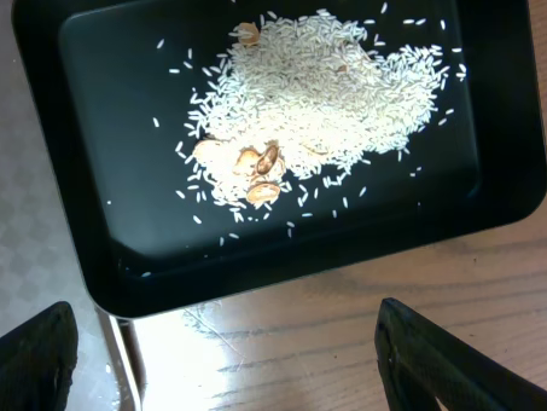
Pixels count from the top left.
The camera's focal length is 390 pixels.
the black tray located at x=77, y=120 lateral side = Left.
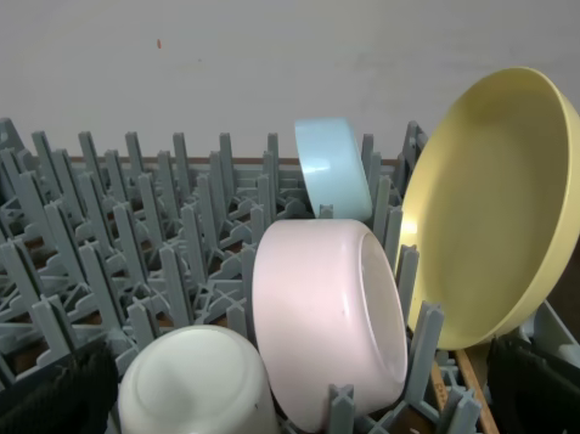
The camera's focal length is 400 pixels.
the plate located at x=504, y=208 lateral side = Right.
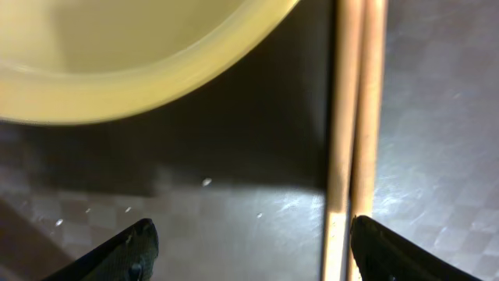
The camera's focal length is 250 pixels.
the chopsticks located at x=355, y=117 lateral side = Right.
